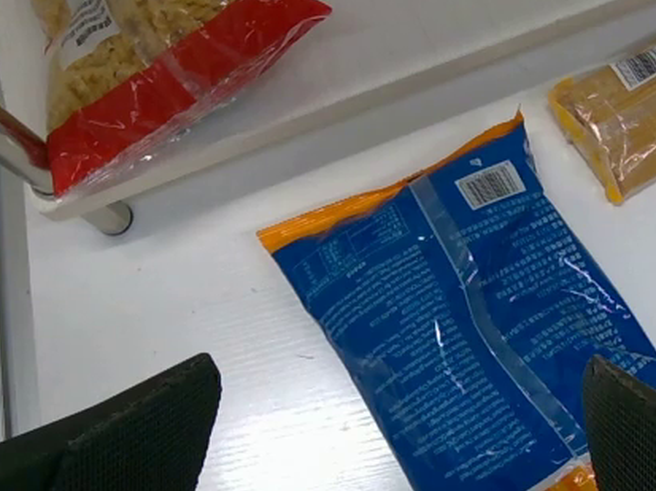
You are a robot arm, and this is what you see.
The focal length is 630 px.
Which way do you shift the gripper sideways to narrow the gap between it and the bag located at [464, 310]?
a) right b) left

a

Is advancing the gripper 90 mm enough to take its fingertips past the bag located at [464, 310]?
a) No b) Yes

a

